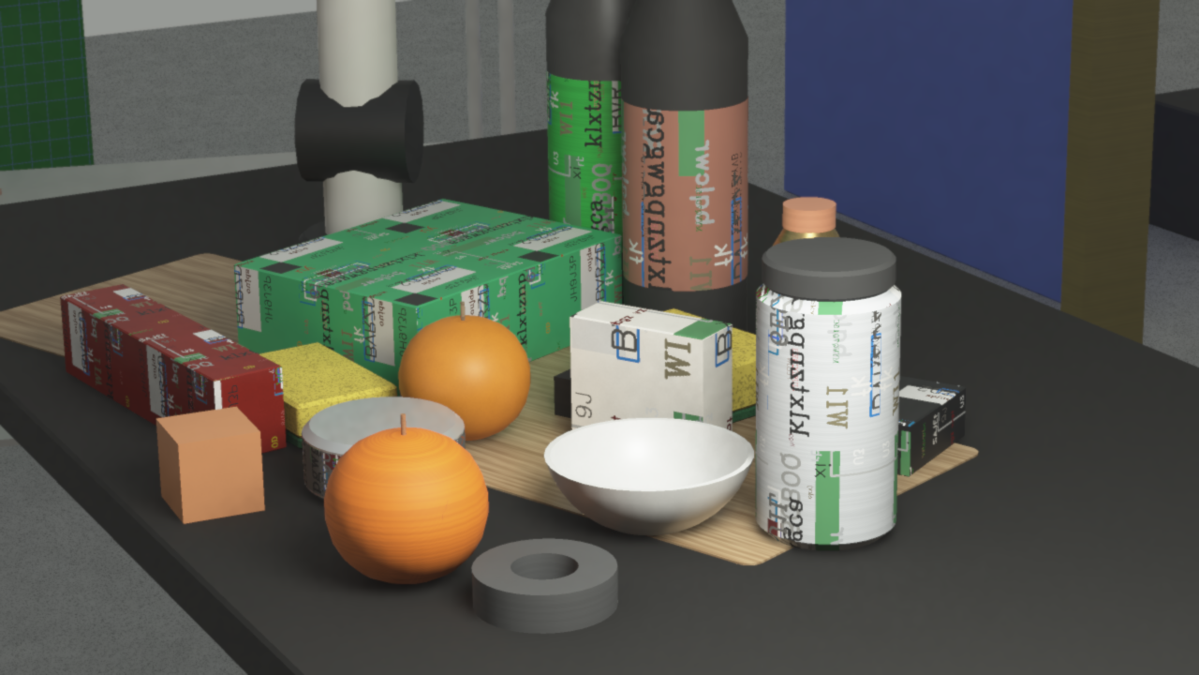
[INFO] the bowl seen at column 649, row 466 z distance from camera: 1.39 m
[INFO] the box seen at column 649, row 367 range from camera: 1.42 m
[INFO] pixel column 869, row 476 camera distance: 1.30 m
